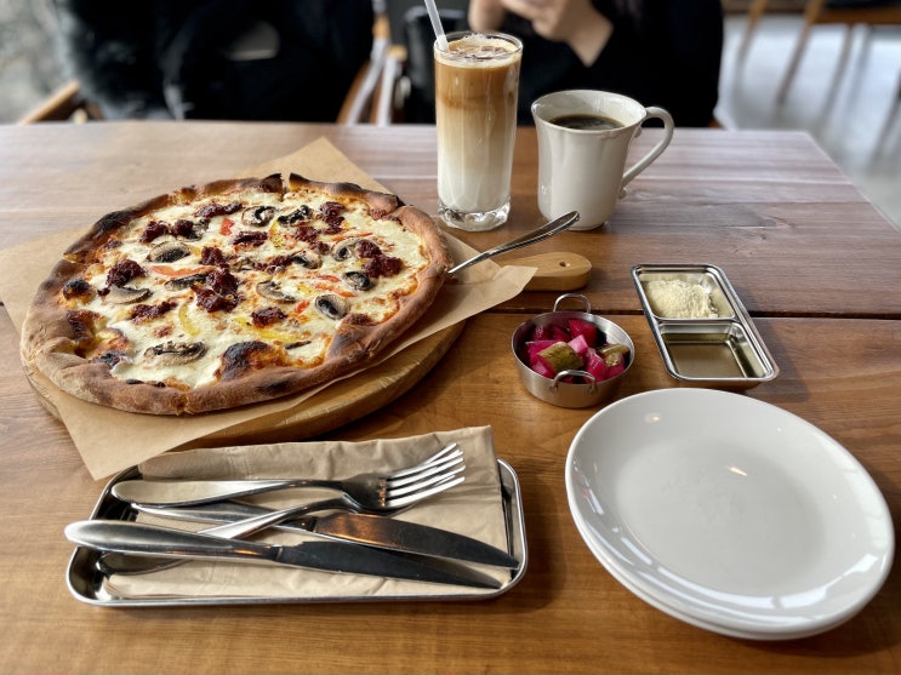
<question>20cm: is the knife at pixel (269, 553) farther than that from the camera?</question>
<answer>yes</answer>
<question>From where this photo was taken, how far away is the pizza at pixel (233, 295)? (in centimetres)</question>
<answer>65.9cm</answer>
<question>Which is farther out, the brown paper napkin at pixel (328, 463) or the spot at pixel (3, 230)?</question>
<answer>the spot at pixel (3, 230)</answer>
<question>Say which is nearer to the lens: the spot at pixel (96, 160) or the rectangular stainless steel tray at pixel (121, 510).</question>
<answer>the rectangular stainless steel tray at pixel (121, 510)</answer>
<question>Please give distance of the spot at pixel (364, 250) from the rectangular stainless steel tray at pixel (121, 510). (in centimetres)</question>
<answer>27.7cm</answer>
